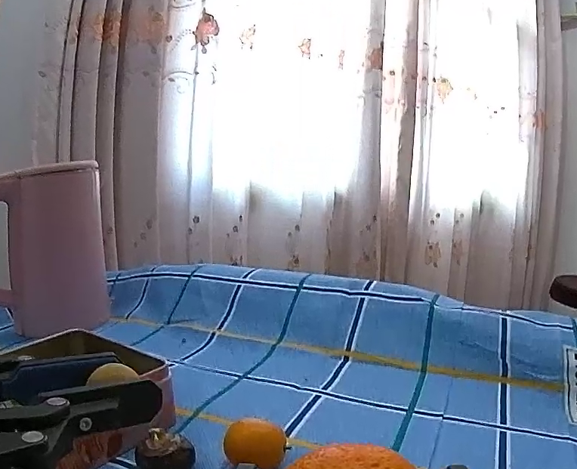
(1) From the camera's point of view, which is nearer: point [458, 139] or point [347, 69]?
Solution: Point [347, 69].
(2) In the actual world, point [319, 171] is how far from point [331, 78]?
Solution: 1.0 ft.
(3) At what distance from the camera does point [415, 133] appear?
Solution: 5.4 ft.
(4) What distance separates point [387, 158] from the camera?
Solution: 5.2 ft.
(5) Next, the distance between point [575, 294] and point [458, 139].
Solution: 2.8 ft.
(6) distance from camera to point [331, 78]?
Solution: 4.8 ft.
